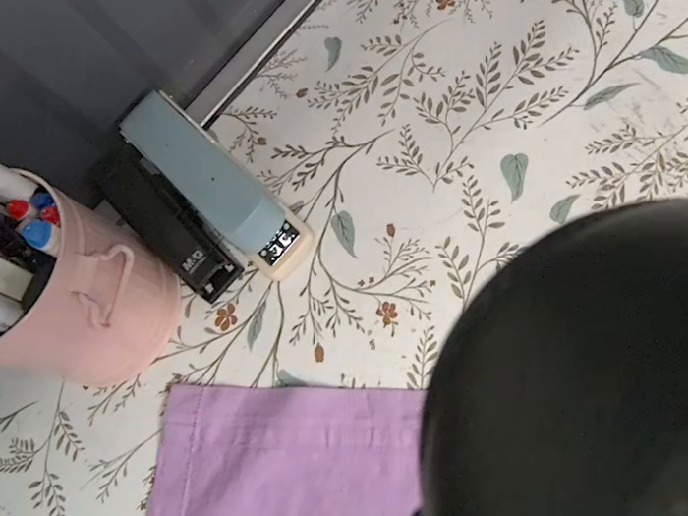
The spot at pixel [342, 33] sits 491 millimeters from the camera.
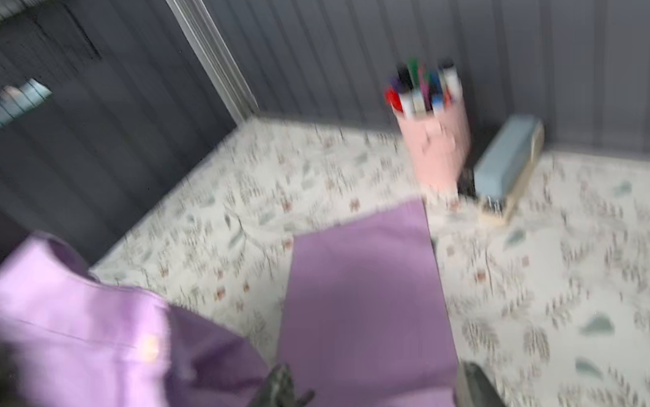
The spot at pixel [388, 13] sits 562 millimeters from the camera.
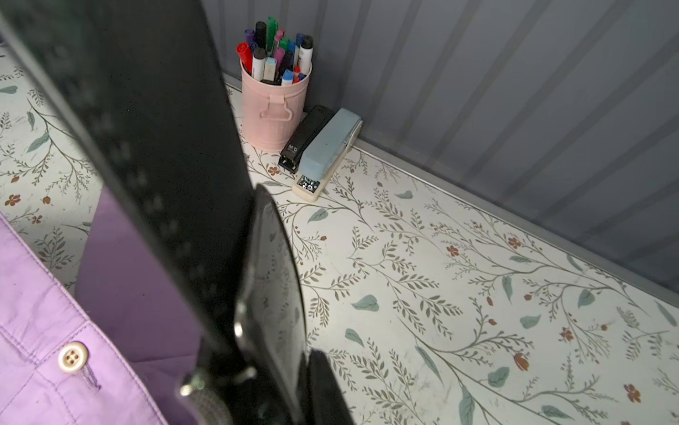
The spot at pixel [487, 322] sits 421 millimeters from the camera.
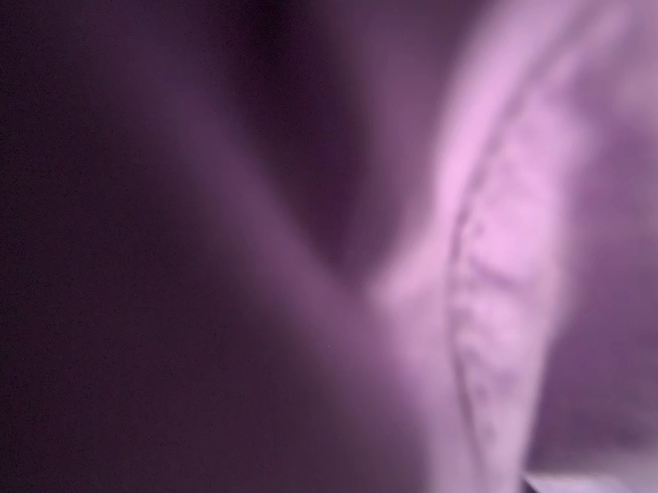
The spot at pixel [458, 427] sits 77 millimeters from the camera.
